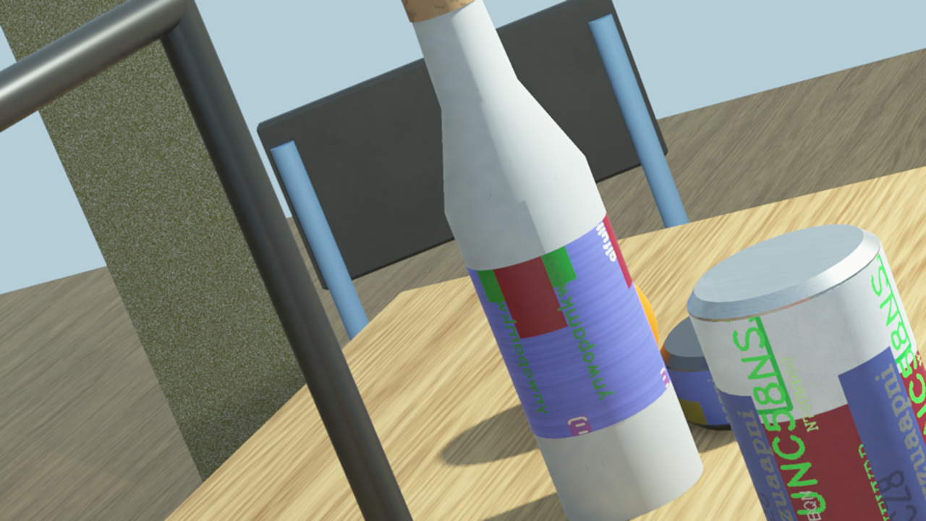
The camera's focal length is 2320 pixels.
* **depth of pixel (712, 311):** 74 centimeters.
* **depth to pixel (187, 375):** 401 centimeters.
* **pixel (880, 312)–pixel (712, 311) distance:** 5 centimeters.
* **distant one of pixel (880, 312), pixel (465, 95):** Pixel (465, 95).
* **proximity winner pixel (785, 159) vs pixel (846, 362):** Pixel (846, 362).
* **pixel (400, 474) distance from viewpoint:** 108 centimeters.
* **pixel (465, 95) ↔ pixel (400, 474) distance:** 25 centimeters.
